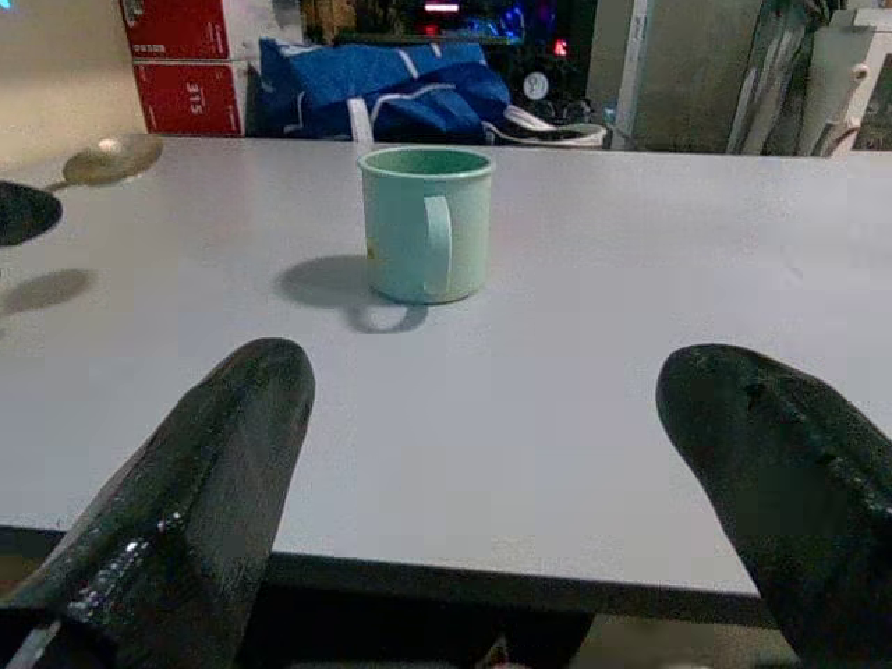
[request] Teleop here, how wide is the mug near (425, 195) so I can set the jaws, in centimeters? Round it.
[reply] Somewhere near 7cm.
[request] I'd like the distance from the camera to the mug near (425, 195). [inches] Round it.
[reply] That's 12in.
